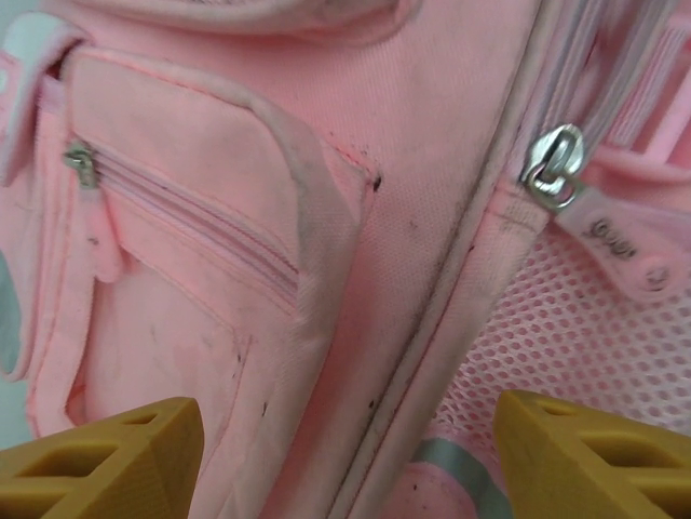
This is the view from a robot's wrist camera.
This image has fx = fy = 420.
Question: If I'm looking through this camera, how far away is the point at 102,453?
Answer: Its depth is about 7.2cm.

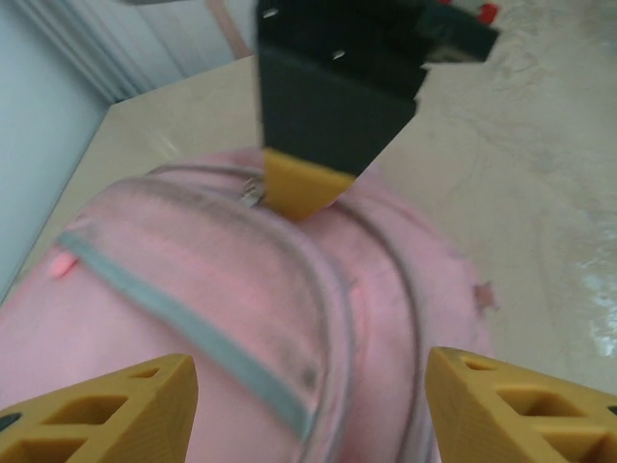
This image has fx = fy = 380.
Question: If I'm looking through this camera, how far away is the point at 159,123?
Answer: Its depth is about 56.1cm.

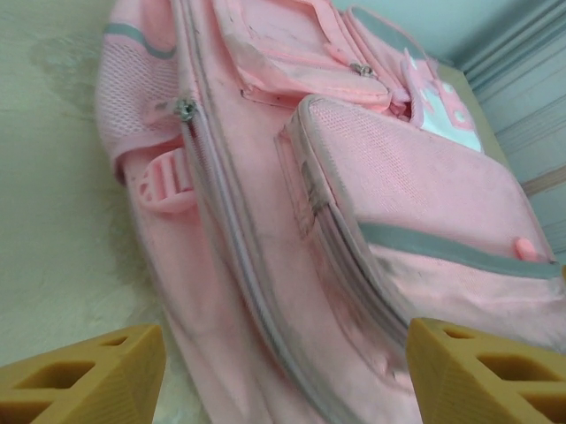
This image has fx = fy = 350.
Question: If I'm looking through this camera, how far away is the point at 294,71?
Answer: Its depth is about 18.7cm.

